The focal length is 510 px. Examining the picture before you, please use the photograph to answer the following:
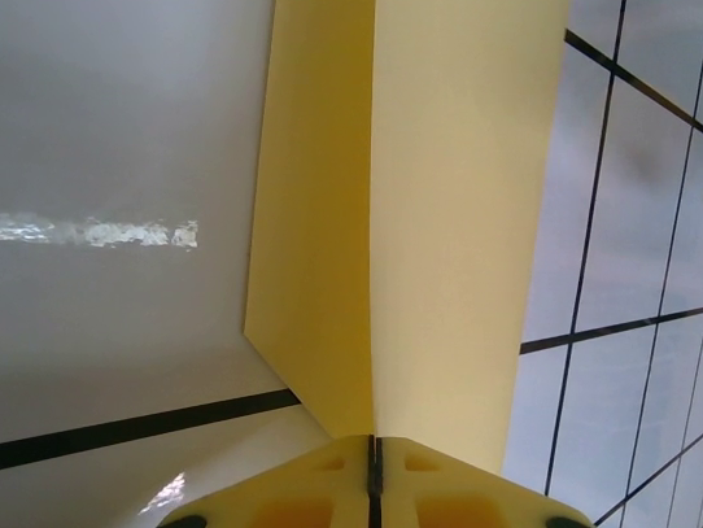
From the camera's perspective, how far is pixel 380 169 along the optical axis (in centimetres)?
11.2

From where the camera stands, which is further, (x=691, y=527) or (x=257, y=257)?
(x=691, y=527)

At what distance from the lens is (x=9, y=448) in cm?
7.4

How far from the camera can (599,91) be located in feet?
0.579

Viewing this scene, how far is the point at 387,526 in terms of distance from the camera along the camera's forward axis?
0.061 m

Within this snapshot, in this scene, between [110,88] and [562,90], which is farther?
[562,90]

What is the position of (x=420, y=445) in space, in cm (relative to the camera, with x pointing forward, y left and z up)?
(8.4, -1.2, -3.0)

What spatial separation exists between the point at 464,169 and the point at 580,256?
8.0 centimetres

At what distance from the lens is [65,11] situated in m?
0.071

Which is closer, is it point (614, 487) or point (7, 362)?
point (7, 362)

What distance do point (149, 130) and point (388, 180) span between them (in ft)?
0.170

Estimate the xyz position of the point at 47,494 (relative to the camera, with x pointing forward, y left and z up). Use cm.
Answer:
(7.8, 4.6, -3.5)

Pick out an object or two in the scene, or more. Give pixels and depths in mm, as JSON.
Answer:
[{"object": "paper", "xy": [410, 193], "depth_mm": 120}]

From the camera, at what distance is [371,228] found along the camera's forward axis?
11.3 cm

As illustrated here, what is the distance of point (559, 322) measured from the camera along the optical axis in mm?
183

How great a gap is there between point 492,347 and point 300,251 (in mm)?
89

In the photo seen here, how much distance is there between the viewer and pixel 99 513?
3.31 inches
